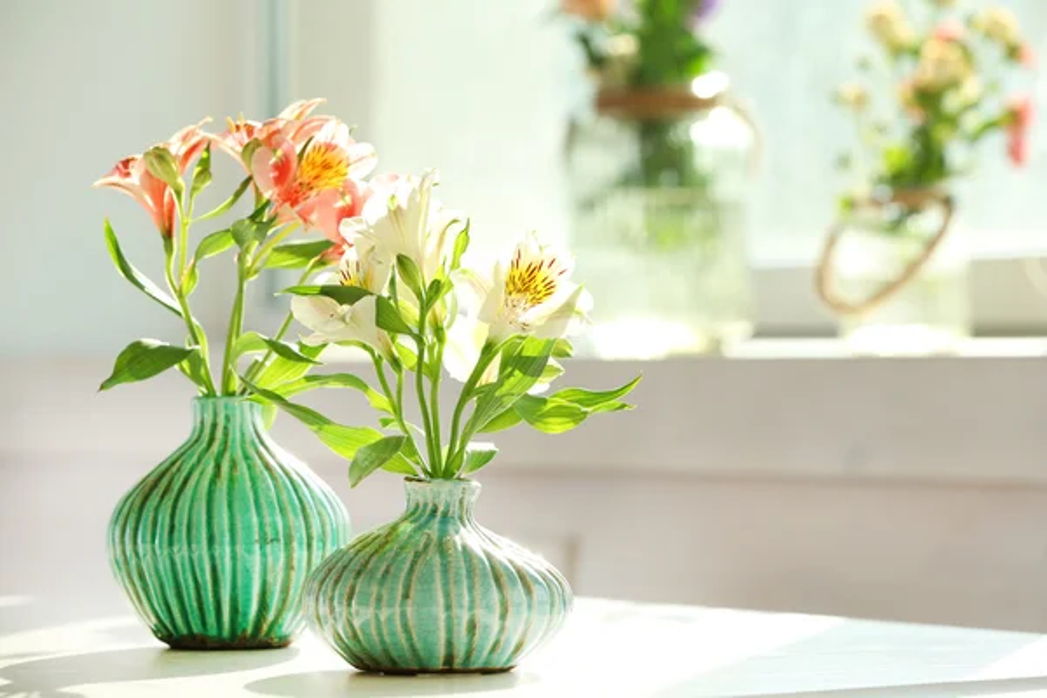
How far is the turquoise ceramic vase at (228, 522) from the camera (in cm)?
185.4
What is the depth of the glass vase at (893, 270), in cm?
252.1
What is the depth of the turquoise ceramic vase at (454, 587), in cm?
175.4
